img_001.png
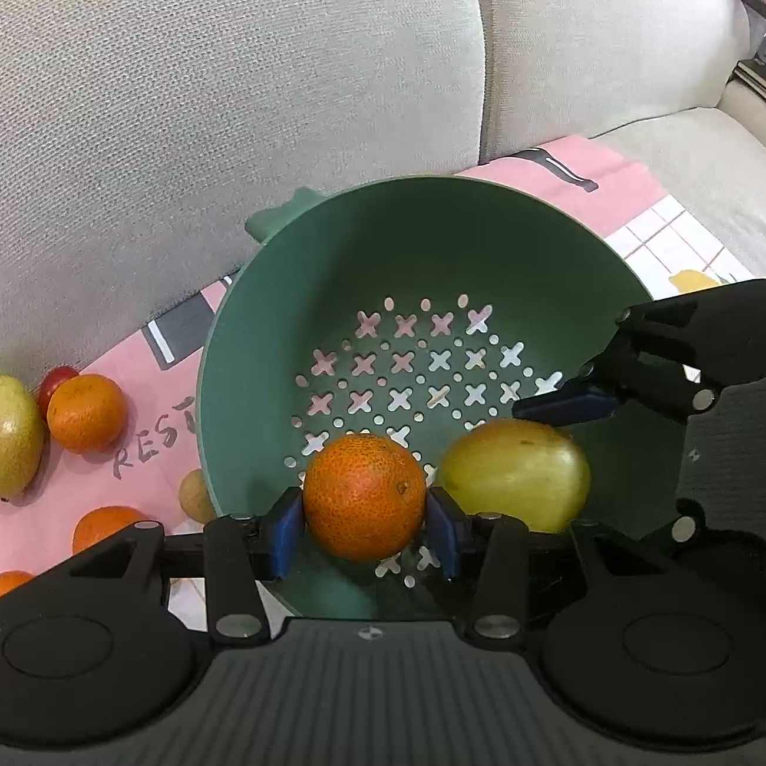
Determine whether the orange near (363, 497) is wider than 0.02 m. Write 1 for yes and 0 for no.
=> 1
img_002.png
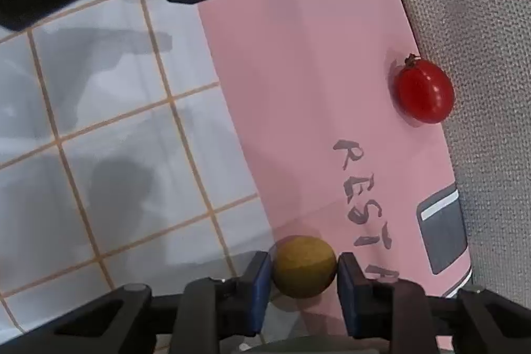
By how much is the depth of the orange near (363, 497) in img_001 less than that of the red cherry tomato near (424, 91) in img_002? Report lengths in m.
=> 0.059 m
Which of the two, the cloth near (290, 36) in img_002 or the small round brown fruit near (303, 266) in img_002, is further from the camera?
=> the cloth
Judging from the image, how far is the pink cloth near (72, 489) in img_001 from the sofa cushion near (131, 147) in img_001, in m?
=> about 0.172 m
